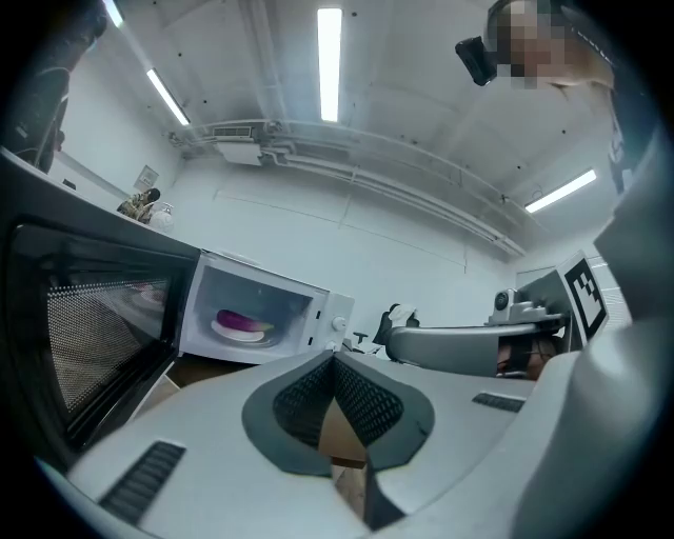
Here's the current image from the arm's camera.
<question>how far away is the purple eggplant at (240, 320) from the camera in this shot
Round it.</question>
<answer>39 centimetres.</answer>
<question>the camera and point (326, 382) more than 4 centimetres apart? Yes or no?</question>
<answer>Yes.</answer>
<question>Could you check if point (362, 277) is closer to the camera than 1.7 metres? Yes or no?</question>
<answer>No.</answer>
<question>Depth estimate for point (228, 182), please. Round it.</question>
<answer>262 centimetres.</answer>
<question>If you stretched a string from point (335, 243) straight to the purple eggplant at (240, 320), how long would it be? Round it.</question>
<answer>218 centimetres.</answer>
